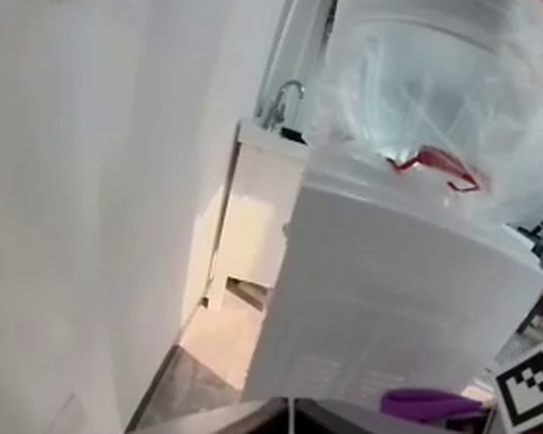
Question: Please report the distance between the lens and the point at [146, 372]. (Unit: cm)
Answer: The camera is 71.6 centimeters from the point at [146, 372].

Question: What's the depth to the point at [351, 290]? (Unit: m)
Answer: About 0.255 meters.

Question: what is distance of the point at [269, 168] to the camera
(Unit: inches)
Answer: 41.1 inches or so.

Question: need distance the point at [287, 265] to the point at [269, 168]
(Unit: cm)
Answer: roughly 81.6 centimeters

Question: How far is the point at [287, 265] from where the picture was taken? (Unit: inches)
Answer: Roughly 10.1 inches from the viewpoint.

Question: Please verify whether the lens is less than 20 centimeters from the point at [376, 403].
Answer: No.

